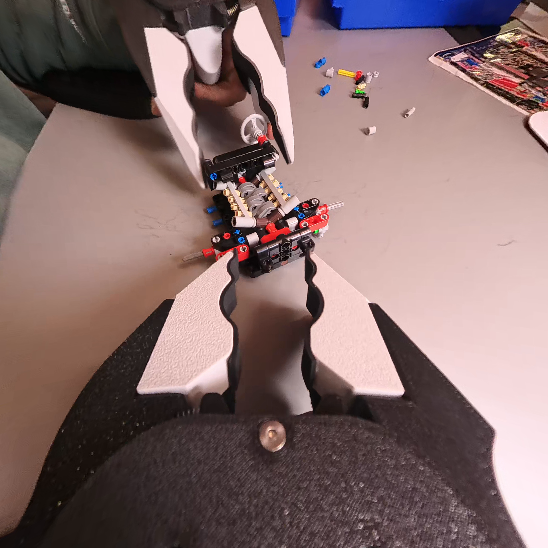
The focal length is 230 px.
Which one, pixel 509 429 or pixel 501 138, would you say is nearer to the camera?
pixel 509 429

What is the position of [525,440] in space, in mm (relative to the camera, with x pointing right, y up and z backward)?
(144, -95, -132)

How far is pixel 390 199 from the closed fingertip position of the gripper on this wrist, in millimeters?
134

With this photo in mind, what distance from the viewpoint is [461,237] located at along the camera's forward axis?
19.3 centimetres

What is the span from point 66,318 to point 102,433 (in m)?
0.156

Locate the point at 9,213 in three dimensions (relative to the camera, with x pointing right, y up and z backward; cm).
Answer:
(-23.8, 5.4, -20.7)

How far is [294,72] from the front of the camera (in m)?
0.311

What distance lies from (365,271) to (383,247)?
0.029 m

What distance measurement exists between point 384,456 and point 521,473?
0.154m

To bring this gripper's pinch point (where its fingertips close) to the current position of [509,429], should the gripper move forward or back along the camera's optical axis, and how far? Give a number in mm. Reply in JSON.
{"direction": "back", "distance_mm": 19}

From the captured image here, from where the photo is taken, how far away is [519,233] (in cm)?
19.4

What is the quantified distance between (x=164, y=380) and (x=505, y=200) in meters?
0.299

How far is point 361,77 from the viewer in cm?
29.8

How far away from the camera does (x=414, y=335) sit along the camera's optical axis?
6.23 inches

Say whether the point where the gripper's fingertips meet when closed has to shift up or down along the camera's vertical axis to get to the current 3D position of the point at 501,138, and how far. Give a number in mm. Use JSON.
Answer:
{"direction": "up", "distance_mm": 132}

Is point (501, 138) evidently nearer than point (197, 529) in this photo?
No

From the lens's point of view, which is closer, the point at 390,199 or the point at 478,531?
the point at 478,531

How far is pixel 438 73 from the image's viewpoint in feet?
1.010

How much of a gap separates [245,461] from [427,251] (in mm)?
201

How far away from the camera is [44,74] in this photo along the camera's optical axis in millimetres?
270

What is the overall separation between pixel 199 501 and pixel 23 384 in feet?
0.597

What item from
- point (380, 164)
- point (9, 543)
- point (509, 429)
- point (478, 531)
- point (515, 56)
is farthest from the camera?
point (515, 56)

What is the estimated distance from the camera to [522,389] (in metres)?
0.143

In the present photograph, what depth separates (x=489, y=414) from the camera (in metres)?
0.137

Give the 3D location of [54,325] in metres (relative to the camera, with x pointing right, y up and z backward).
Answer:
(-0.155, -0.036, -0.162)

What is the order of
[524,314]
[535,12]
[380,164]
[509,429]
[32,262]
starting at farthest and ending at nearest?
[535,12] > [380,164] > [32,262] > [524,314] > [509,429]

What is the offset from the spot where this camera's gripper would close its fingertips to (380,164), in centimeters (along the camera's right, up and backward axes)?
(10.7, 9.6, -8.0)
